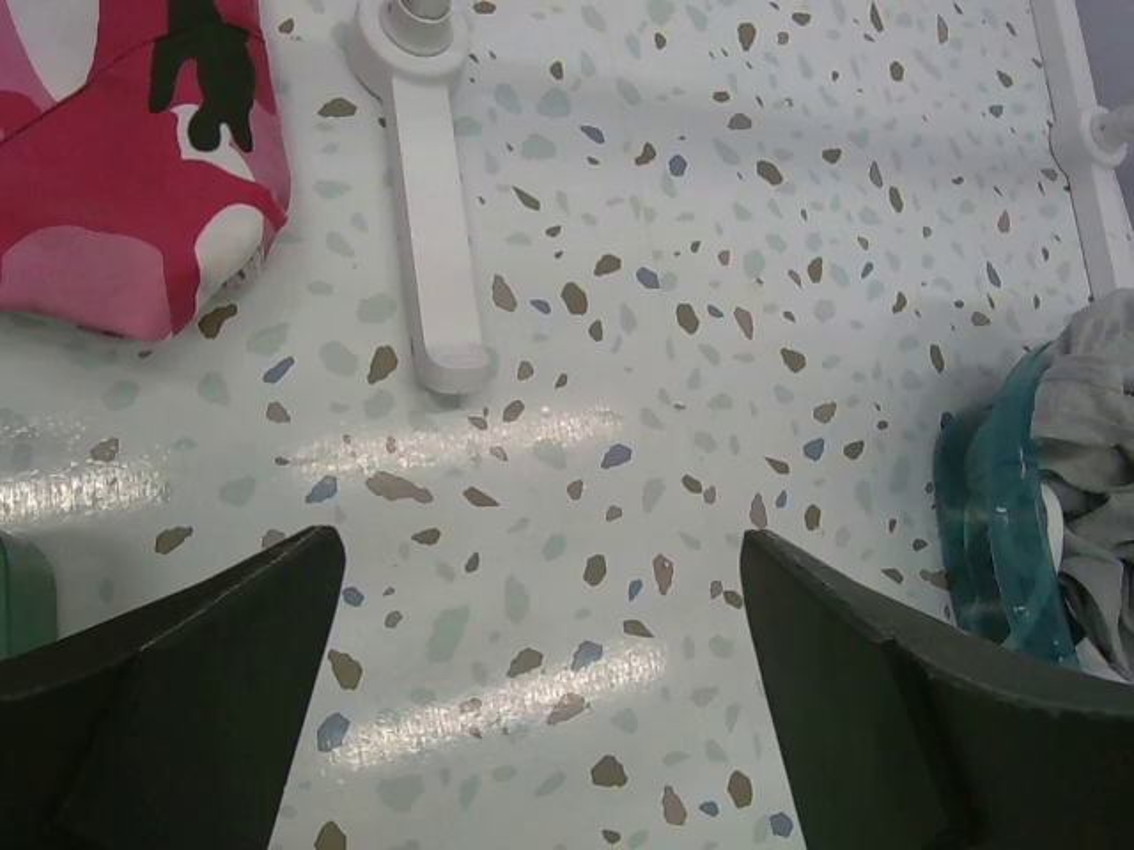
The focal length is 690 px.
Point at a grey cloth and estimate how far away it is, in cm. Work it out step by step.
Position in the image: (1085, 397)
Endpoints: (1082, 310), (1082, 625)
Apparent span = 625 − 310 = 315 px
Actual span ≈ 17.5 cm
Distance = focal length × actual span ÷ apparent span = 690 × 17.5 ÷ 315 = 38.3 cm
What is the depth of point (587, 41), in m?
0.416
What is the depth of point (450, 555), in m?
0.327
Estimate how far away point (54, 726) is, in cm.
6.6
